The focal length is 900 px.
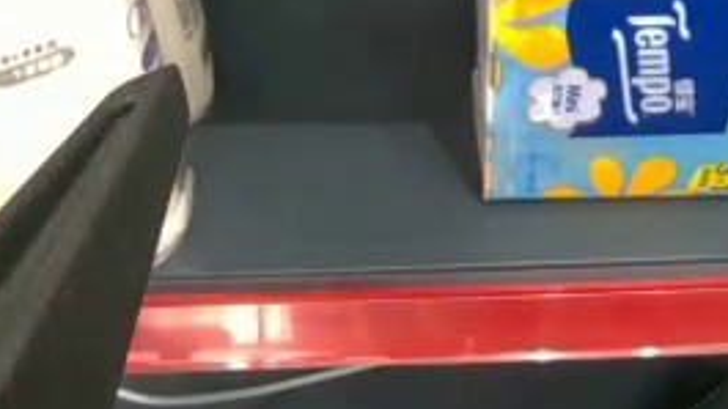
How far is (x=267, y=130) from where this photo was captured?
483mm

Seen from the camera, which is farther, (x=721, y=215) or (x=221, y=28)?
(x=221, y=28)

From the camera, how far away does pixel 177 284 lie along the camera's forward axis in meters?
0.436

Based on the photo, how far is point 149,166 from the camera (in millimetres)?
115

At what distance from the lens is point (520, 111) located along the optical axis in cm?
38.3

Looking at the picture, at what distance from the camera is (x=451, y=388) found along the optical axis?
80.8 cm

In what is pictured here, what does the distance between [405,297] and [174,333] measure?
111mm

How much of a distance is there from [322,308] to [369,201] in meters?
0.058

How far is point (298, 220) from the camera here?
44.8 centimetres

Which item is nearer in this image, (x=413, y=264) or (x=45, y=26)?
(x=45, y=26)

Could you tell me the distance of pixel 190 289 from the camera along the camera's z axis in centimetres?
43.7

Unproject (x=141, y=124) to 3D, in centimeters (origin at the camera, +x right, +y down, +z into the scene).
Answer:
(-2.7, -1.0, 11.2)

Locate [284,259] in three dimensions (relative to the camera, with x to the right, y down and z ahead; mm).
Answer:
(-37, 25, 437)

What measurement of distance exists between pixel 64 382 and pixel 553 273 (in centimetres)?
35.0

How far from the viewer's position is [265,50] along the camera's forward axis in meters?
0.518

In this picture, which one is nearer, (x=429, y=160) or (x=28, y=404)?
(x=28, y=404)

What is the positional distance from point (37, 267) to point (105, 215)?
0.037 ft

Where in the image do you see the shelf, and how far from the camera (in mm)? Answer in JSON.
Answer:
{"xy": [402, 308], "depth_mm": 427}
